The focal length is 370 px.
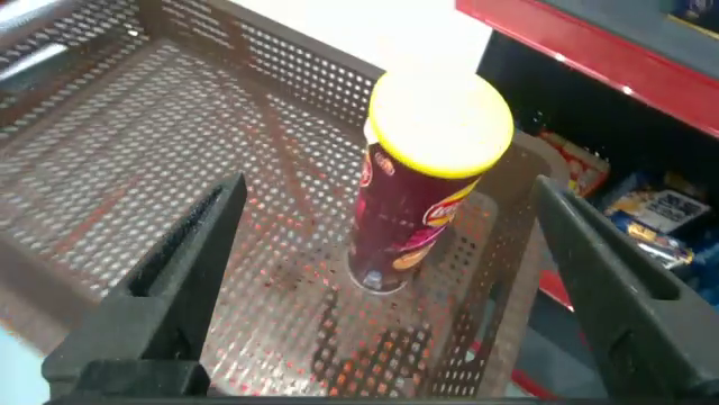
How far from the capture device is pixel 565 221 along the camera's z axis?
0.354 ft

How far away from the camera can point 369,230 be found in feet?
0.79

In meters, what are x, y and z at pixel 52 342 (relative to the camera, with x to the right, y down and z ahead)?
(-0.197, 0.087, 0.233)

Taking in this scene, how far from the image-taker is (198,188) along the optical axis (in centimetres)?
37.0

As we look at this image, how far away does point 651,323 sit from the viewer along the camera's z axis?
2.93 inches

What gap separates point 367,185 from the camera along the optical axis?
20.8cm

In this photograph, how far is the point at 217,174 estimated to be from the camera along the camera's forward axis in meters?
0.38

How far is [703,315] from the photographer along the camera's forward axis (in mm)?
75

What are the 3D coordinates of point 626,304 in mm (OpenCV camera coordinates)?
(60, 22, 82)

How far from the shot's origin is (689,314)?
0.07 m

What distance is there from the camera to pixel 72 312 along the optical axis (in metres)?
0.28

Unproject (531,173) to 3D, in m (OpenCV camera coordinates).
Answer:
(0.168, -0.033, 0.355)
